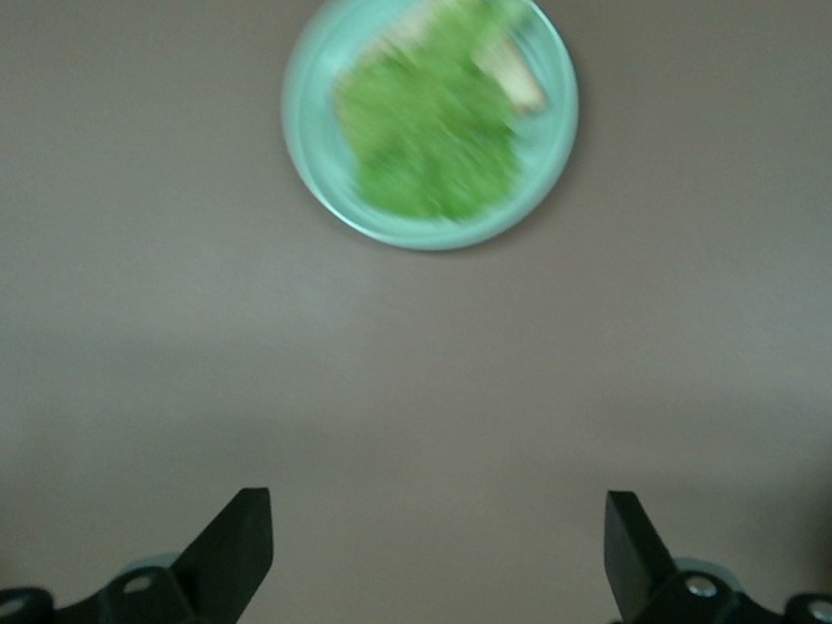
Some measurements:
Where does the light blue plate seen at column 356, row 16 sit laterally compared with the fingertips? Left 7.3cm
How far does the hand need to go straight ahead to be even with the light blue plate seen at column 356, row 16? Approximately 26.1cm
Along the gripper frame's vertical axis, how far is the light blue plate seen at column 356, row 16 from where the gripper points? Up 24.9cm
